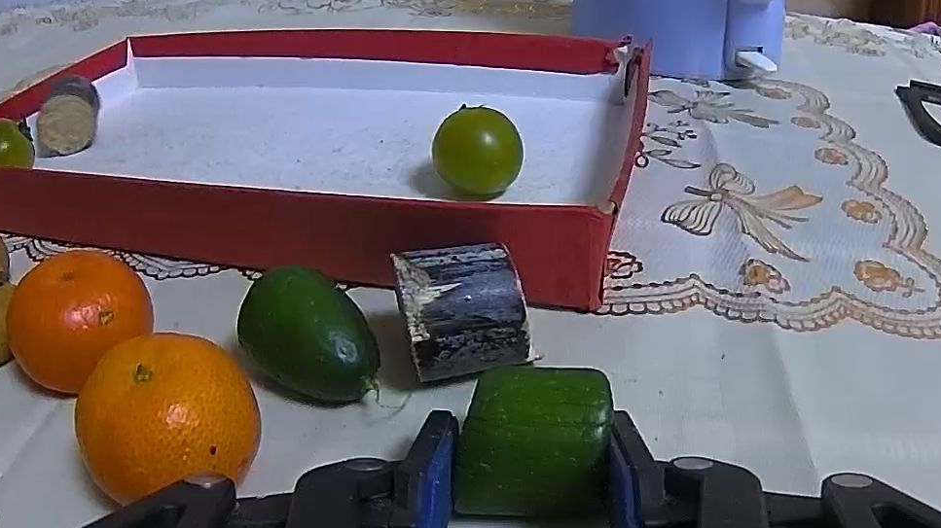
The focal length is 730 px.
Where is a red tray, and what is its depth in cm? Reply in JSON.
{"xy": [261, 220], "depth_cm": 22.2}
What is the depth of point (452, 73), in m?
0.382
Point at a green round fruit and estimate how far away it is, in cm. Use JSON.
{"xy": [478, 152], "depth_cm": 26.9}
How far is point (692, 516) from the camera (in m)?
0.094
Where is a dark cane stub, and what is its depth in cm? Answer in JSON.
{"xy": [69, 115], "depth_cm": 31.2}
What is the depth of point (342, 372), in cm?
17.7
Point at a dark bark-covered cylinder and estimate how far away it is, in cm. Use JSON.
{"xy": [463, 309], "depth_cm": 17.9}
